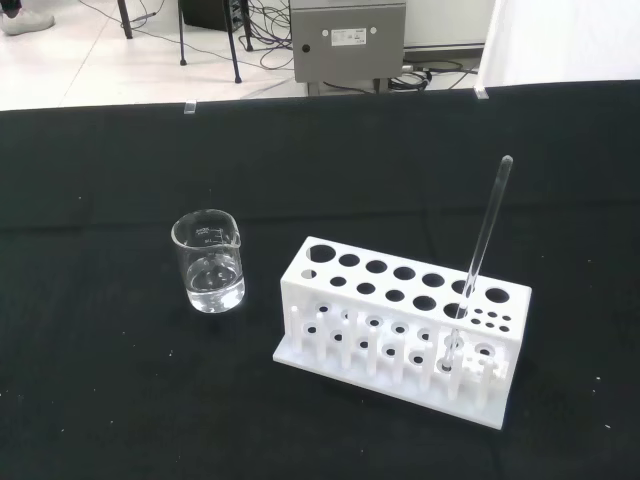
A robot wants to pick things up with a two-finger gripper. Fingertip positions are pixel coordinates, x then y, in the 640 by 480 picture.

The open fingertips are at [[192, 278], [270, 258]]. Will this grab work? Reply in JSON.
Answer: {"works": false, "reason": "slips"}

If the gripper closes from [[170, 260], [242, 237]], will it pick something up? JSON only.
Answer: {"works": true}

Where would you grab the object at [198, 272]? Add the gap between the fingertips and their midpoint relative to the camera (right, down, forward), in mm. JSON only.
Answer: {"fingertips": [[166, 256], [248, 240]], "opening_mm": 88, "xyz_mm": [-123, 8, 656]}

